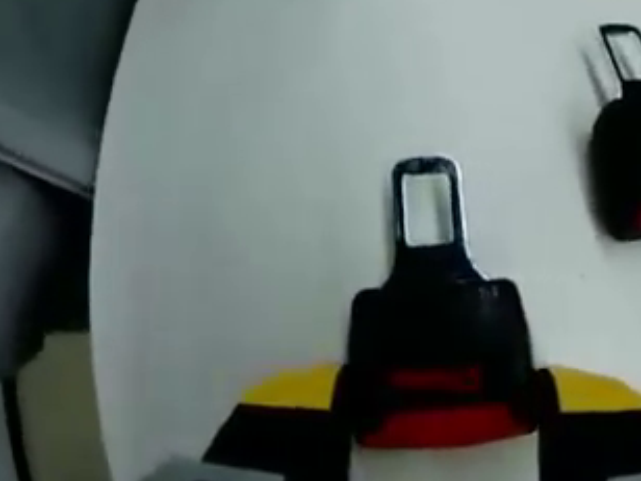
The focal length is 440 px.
Of the point at 144,173 and the point at 481,184, the more distant from the viewpoint is the point at 144,173.
The distance separating the point at 481,184 and the point at 250,263 is roughly 8.7 cm.
The point at 425,173 appears at a camera distance of 14.8 cm.
